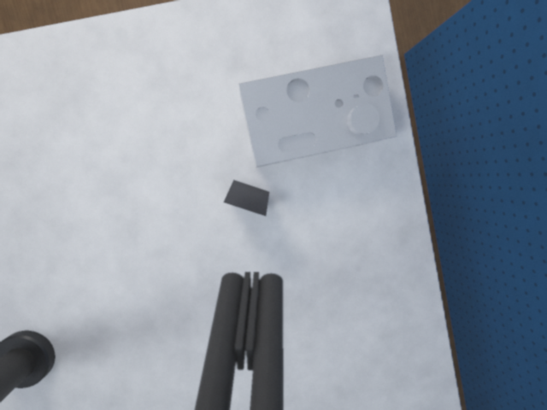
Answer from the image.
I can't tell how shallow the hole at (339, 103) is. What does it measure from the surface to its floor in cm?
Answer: 0.8 cm
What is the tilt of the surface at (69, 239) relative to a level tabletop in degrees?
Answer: 0°
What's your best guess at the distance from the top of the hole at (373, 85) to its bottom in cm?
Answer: 1.2 cm
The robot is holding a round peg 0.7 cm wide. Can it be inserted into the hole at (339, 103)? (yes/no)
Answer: Yes
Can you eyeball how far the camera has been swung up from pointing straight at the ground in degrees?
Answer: 6°
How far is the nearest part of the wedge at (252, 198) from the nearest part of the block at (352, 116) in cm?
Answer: 3.0 cm
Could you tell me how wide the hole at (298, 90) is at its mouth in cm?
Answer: 3.4 cm
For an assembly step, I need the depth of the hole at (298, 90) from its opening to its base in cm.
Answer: 1.1 cm
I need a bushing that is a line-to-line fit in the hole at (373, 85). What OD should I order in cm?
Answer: 3.0 cm
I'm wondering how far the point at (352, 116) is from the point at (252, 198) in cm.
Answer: 18.8 cm
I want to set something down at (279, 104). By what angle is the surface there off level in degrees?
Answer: 0°
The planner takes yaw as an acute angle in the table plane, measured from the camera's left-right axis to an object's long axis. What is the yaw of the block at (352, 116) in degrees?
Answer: 12°
